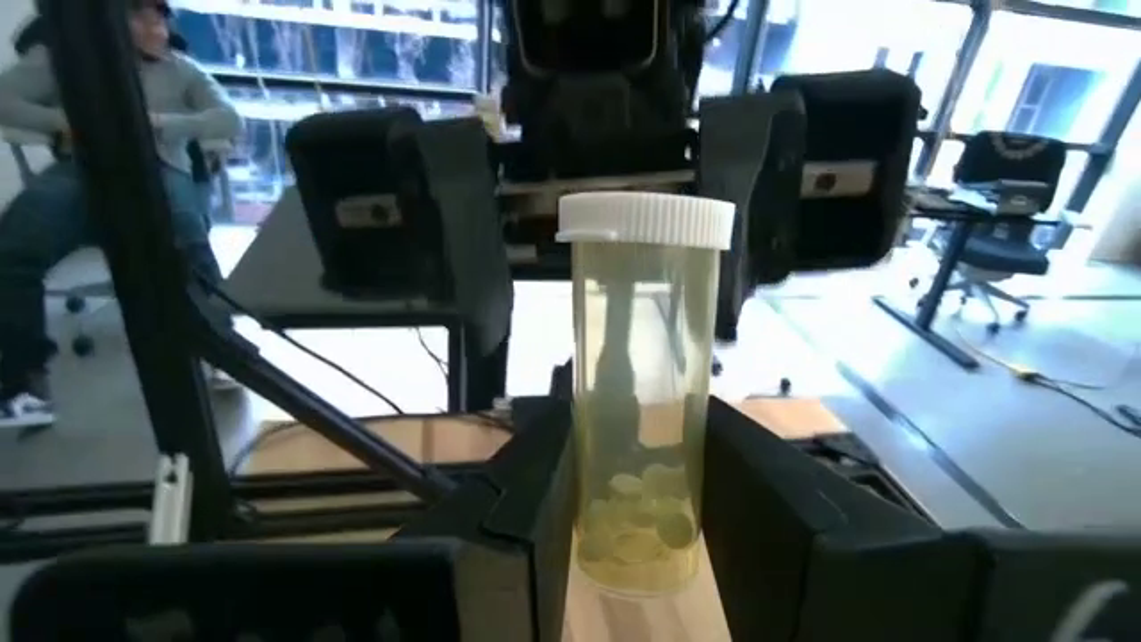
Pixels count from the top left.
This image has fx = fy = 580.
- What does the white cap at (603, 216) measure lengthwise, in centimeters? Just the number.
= 2.7
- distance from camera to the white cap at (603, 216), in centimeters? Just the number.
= 8.6
